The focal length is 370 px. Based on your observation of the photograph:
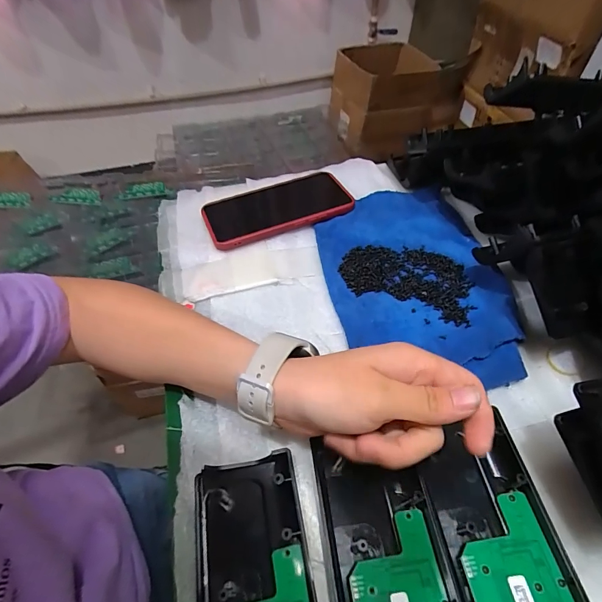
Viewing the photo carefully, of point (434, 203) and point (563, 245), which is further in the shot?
point (434, 203)

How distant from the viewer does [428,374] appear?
0.206 m

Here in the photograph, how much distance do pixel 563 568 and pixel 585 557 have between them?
0.086 ft

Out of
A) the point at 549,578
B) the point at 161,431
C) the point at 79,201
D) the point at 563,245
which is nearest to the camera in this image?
the point at 549,578

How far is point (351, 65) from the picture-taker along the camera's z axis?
136.6 cm

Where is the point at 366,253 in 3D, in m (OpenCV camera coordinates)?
(0.067, -0.049, 0.378)

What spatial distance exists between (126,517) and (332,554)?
250mm

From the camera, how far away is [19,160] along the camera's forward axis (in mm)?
1336

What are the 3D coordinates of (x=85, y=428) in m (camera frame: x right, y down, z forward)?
(-0.609, 0.361, 1.041)

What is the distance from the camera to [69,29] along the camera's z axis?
120.4 centimetres

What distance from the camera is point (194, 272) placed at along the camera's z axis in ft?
1.239

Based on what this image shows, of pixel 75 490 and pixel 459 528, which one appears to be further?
pixel 75 490

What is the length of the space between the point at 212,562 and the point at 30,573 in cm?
12.1

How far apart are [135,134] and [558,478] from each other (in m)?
1.678

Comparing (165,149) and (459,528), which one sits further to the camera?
(165,149)

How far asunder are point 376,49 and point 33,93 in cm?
126.7

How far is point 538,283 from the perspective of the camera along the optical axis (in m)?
0.275

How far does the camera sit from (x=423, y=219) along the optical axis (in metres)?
0.410

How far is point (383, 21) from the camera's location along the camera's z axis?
1315 millimetres

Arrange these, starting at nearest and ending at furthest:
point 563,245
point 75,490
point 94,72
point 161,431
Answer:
point 563,245
point 75,490
point 161,431
point 94,72

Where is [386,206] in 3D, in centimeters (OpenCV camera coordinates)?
(9.8, -10.8, 42.0)

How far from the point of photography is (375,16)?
1.312 metres

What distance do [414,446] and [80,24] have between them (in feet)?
5.246
